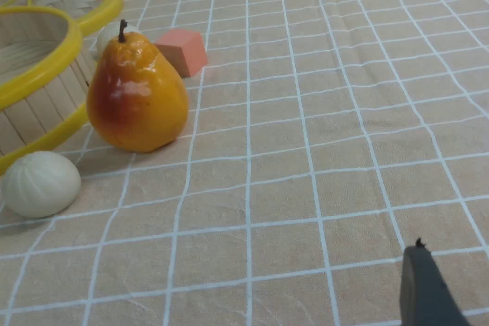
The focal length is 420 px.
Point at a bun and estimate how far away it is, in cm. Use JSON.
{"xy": [40, 184], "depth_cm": 30.7}
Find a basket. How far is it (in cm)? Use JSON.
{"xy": [32, 74], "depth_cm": 34.7}
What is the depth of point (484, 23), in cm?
46.2
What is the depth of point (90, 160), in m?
0.36
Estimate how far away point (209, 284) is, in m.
0.26
